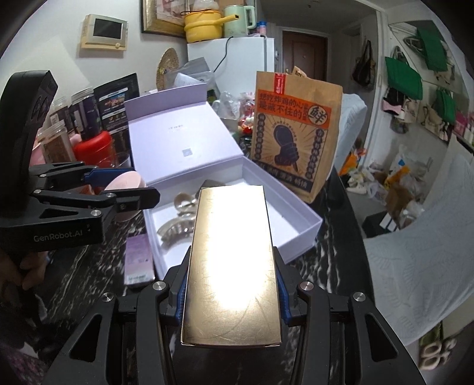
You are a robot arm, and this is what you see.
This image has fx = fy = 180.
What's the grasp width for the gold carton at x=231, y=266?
43 mm, roughly.
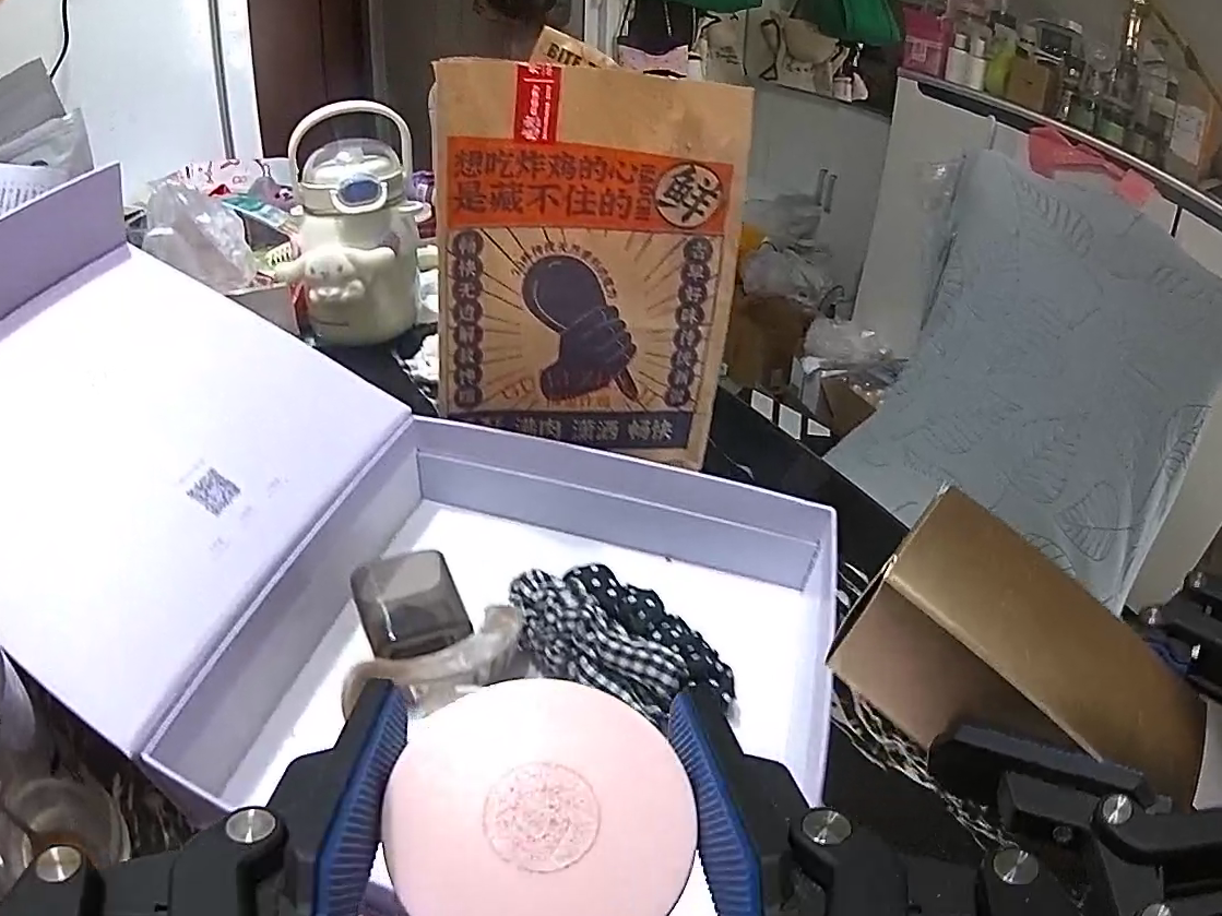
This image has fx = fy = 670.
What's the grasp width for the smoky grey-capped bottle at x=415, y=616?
43 mm, roughly.
